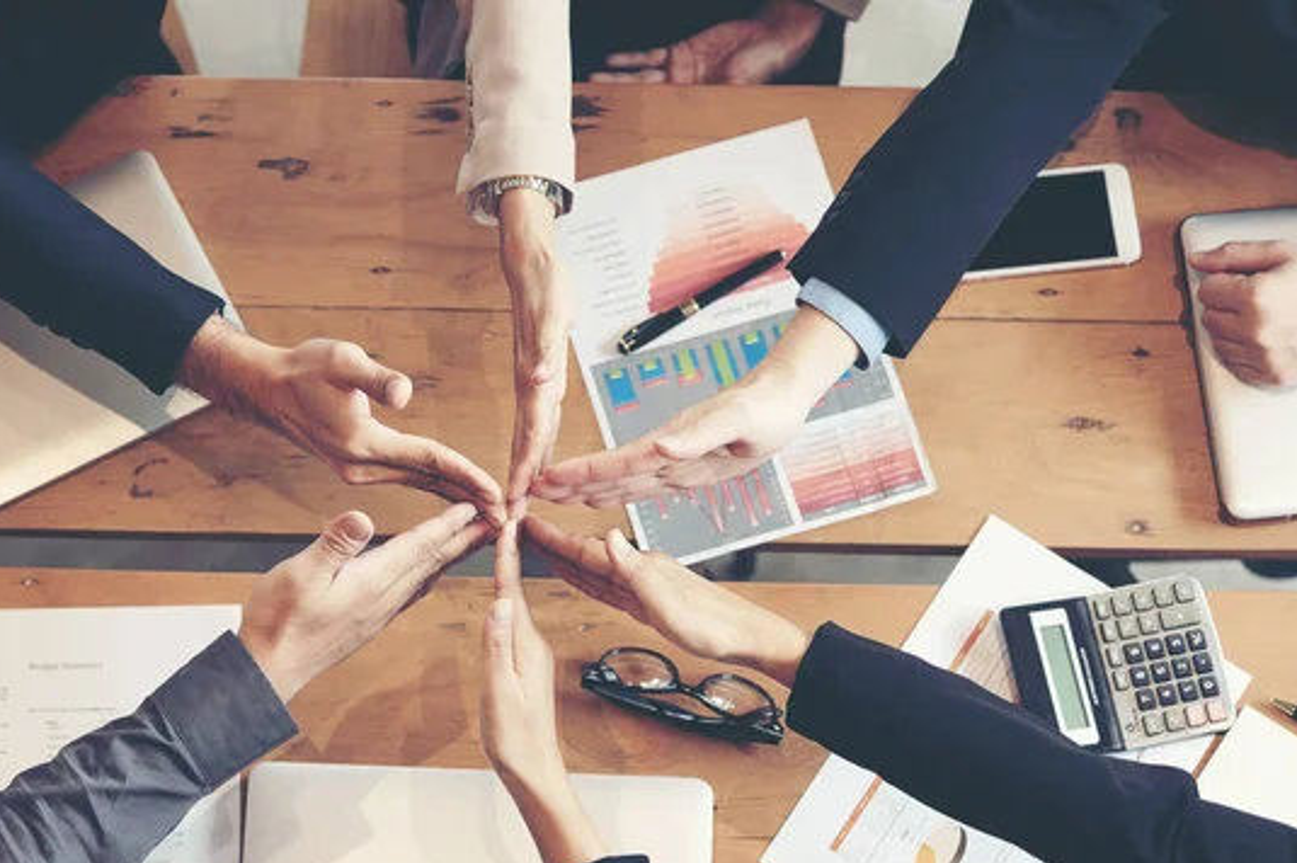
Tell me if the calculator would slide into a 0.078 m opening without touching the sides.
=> No
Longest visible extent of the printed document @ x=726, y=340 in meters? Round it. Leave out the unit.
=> 0.3
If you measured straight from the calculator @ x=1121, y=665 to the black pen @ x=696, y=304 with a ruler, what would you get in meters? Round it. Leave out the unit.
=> 0.4
